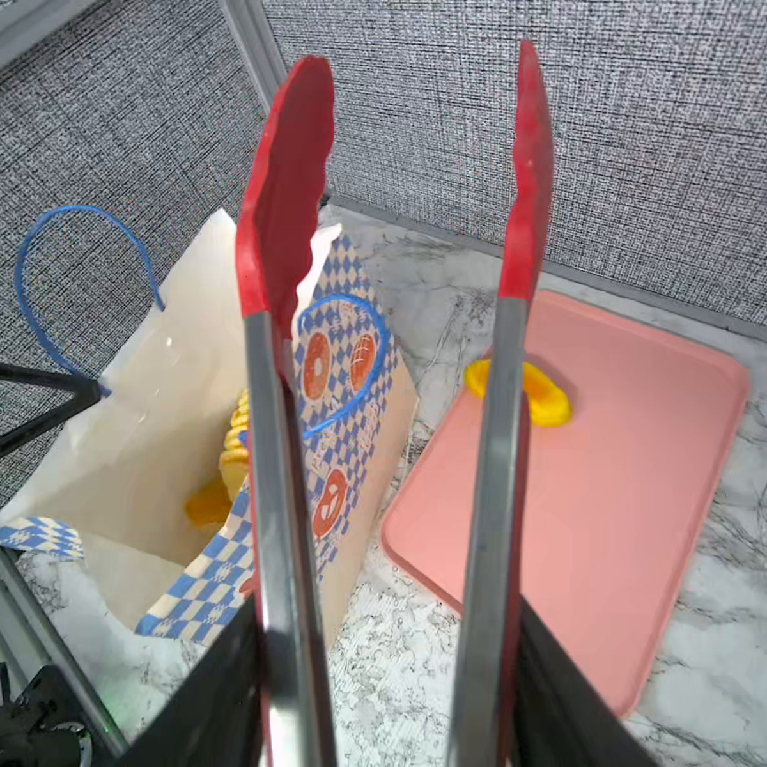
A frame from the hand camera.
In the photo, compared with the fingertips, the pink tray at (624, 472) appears higher.
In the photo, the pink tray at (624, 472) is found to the right of the gripper.
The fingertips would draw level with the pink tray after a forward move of 29.5cm.
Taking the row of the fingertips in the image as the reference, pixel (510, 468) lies above it.
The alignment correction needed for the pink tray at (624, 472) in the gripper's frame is 25.6cm to the right and 20.9cm down.
